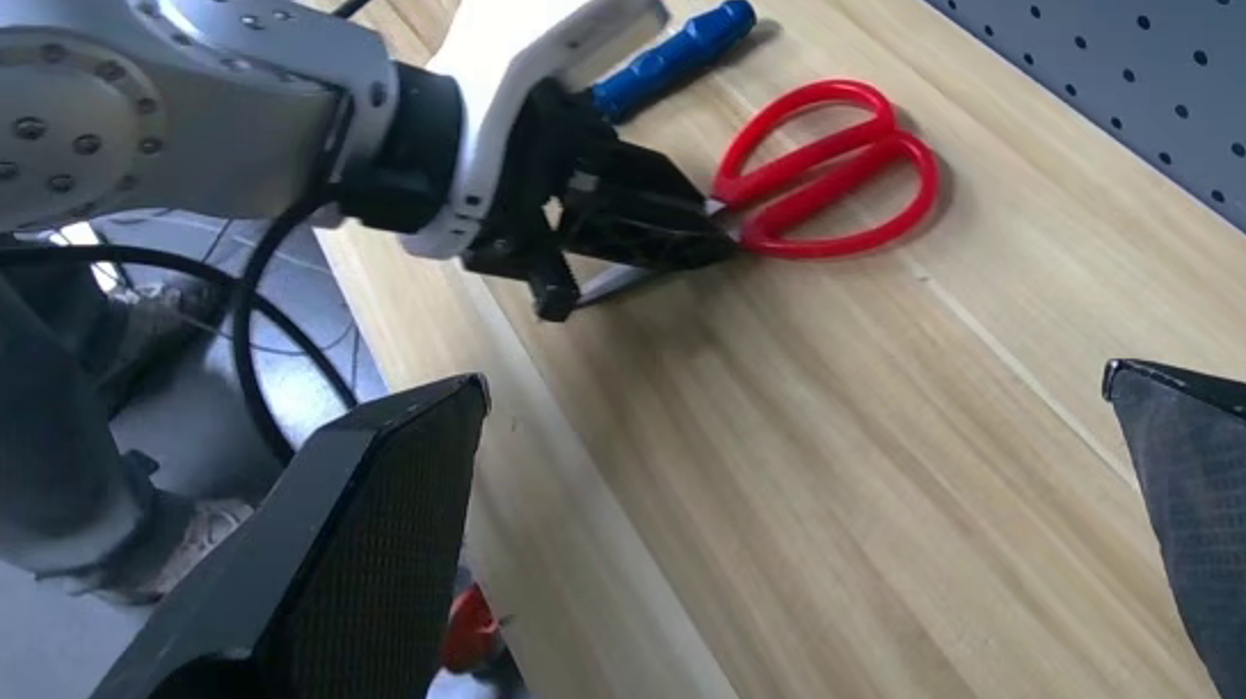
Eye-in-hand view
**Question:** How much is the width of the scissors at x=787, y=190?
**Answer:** 8.5 centimeters

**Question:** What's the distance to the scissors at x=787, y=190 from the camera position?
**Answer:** Approximately 37.3 centimeters.

